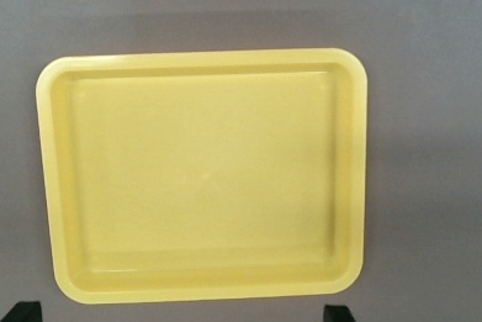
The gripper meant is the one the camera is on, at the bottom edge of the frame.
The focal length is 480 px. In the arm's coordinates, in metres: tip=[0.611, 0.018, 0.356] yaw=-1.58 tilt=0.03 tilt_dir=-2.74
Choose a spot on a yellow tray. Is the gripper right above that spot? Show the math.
Yellow tray: at (205, 172)
Going straight down, the gripper lands at: (202, 150)
Gap right in the image ≈ 0.002 m
Gap up in the image ≈ -0.024 m
Image right, in the arm's axes = (cos(yaw), sin(yaw)) = (cos(-1.58), sin(-1.58)) = (-0.009, -1.000)
Image up, in the arm's axes = (-sin(yaw), cos(yaw)) = (1.000, -0.009)
Move = gap right * image right + gap up * image up = 0.002 * (-0.009, -1.000) + (-0.024) * (1.000, -0.009) = (-0.024, -0.002) m
Target = tip + move = (0.611, 0.018) + (-0.024, -0.002) = (0.587, 0.016) m
Distance to move = sqrt((-0.024)^2 + (-0.002)^2) = 0.024 m
Lined up (within 0.02 m)? 0.024 >= 0.02, so no
